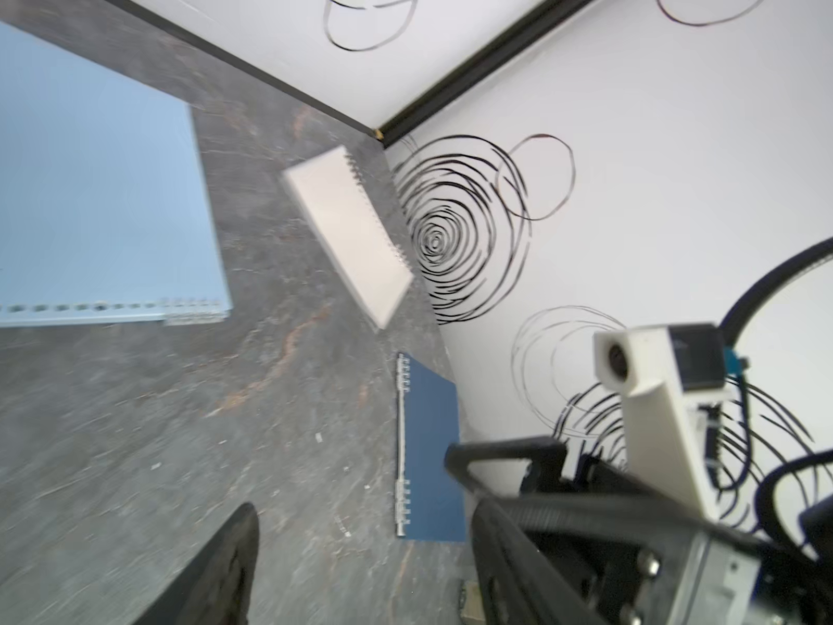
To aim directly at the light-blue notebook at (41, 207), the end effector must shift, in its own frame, up.
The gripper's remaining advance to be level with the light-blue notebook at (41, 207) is 156 mm.
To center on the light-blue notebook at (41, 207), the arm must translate left.
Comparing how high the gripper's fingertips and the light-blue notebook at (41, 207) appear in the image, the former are lower.
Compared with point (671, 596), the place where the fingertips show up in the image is higher.
